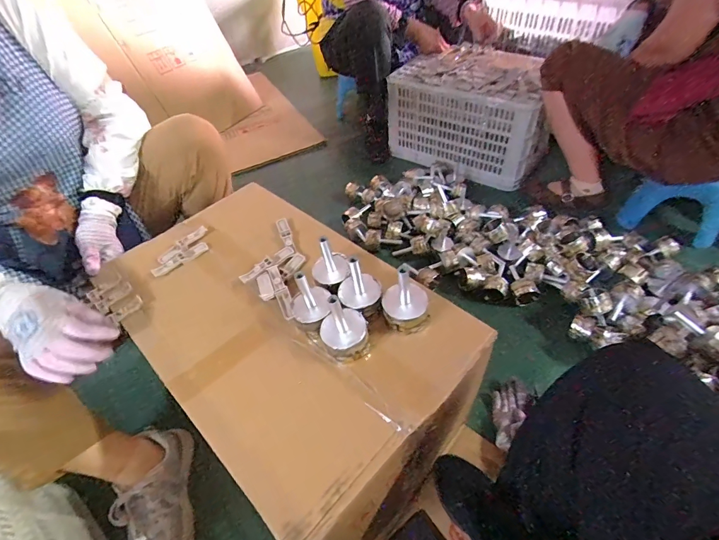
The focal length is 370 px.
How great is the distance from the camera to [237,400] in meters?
0.49

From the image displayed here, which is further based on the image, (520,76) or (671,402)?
(520,76)

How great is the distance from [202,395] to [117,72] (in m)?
1.63

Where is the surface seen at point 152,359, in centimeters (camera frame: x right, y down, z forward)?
(-29.9, 13.0, 53.6)

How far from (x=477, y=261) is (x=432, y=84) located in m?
0.68

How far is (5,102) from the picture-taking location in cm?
61.8

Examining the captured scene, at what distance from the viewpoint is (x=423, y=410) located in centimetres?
44.9

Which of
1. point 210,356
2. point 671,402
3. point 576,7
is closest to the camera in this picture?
point 210,356

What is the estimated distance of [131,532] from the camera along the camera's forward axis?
2.046 feet

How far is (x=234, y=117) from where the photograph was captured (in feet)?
6.25

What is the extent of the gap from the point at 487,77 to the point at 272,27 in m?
1.83

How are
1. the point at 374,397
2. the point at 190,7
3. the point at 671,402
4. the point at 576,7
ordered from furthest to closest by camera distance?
the point at 190,7 → the point at 576,7 → the point at 671,402 → the point at 374,397

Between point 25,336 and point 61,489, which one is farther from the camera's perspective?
point 61,489

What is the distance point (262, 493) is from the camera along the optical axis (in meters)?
0.40

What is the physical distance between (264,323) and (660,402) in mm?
708

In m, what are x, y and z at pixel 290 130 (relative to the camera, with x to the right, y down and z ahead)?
(-0.350, -0.707, 1.875)

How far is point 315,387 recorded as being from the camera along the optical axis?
19.30 inches

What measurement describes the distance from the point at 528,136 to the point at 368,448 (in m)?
1.09

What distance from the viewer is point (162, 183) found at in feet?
2.54

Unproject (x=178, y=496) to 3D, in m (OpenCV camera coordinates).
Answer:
(-0.332, 0.415, 0.677)

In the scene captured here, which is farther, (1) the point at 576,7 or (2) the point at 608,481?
(1) the point at 576,7

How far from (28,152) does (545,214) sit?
1.23 meters

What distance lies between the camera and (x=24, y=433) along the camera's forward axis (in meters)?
0.62
